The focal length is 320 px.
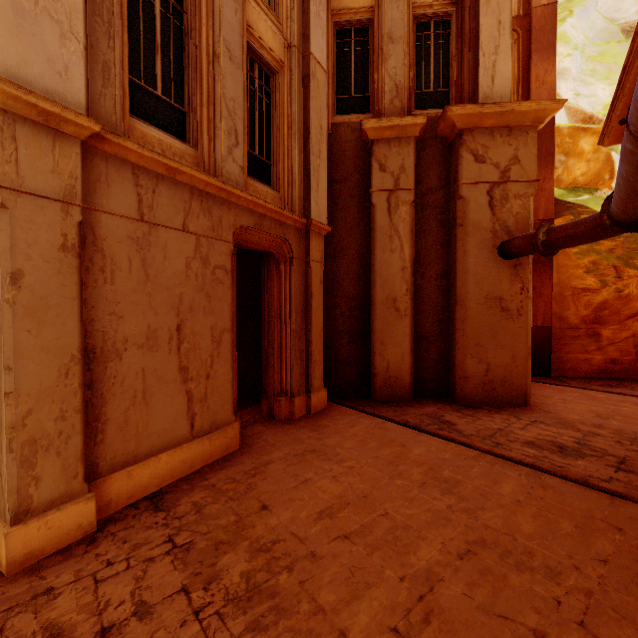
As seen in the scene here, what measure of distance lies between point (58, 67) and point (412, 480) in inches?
258

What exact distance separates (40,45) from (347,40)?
889 cm

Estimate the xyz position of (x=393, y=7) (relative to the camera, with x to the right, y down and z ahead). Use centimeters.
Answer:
(203, -850, 870)

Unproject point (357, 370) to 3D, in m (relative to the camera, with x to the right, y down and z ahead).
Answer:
(1.11, 1.49, 9.25)

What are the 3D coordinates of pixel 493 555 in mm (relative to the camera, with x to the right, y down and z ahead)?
(1779, 2408, 3244)

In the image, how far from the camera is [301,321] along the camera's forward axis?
7.61 metres

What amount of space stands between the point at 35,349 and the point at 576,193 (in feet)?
61.8

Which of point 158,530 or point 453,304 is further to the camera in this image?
point 453,304

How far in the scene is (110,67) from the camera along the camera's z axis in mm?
3912

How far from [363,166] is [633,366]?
39.4ft

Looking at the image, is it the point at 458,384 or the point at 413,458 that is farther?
the point at 458,384

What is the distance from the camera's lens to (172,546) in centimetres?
338

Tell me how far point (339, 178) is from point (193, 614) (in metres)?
9.31

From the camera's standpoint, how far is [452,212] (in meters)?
8.77

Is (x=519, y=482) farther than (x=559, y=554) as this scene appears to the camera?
Yes

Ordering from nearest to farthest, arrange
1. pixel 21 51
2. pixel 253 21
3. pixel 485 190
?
pixel 21 51 → pixel 253 21 → pixel 485 190

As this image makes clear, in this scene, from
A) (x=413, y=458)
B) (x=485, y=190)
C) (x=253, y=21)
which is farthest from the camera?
(x=485, y=190)

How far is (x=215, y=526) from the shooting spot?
369 centimetres

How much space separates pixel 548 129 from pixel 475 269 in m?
7.81

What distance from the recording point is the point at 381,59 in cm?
880

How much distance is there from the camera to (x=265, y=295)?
291 inches

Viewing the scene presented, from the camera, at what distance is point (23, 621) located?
8.44ft

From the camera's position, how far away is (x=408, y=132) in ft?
27.8
